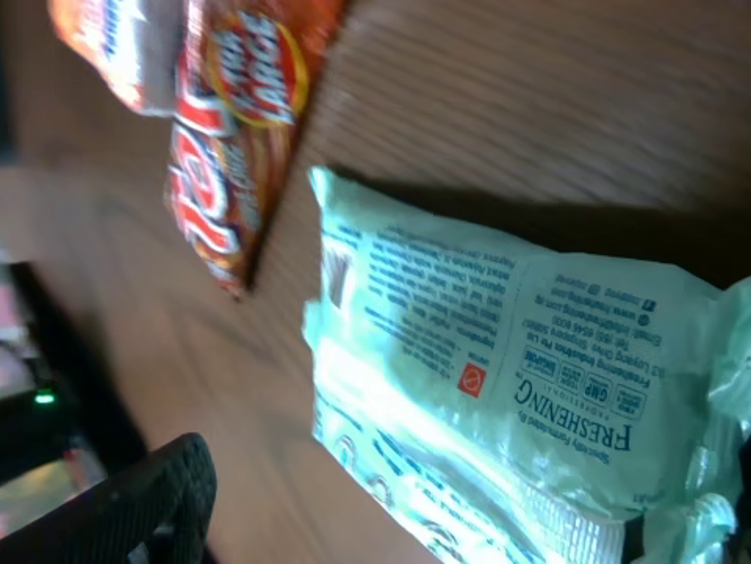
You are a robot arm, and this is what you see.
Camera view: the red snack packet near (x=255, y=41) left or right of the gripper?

left

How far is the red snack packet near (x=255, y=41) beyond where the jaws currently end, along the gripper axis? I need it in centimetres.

7.5

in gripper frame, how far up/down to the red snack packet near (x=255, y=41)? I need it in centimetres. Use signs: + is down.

-7.3

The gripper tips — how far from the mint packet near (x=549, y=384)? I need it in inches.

1.0

